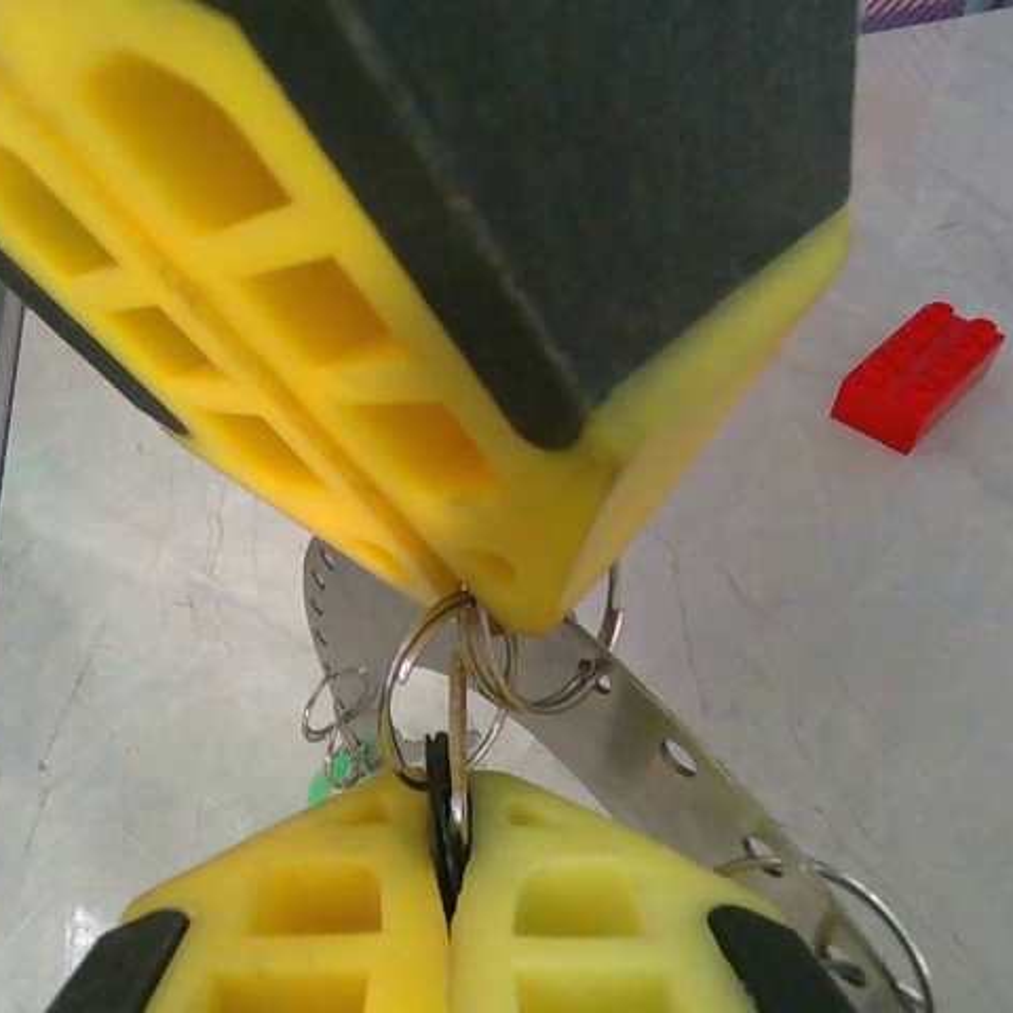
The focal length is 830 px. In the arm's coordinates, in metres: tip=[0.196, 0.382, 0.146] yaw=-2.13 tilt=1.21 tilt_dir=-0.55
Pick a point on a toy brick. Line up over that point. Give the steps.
Toy brick: at (919, 374)
Going straight down, the gripper lands at: (446, 822)
Error right in the image ≈ 0.172 m
Error up in the image ≈ 0.204 m
Image right, in the arm's axes = (cos(yaw), sin(yaw)) = (cos(-2.13), sin(-2.13)) = (-0.531, -0.848)
Image up, in the arm's axes = (-sin(yaw), cos(yaw)) = (0.848, -0.531)
Move = error right * image right + error up * image up = 0.172 * (-0.531, -0.848) + 0.204 * (0.848, -0.531) = (0.082, -0.254) m
Target = tip + move = (0.196, 0.382) + (0.082, -0.254) = (0.278, 0.128) m
Distance to move = sqrt(0.082^2 + (-0.254)^2) = 0.267 m
Lined up before moving (within 0.02 m)? 0.267 >= 0.02, so no
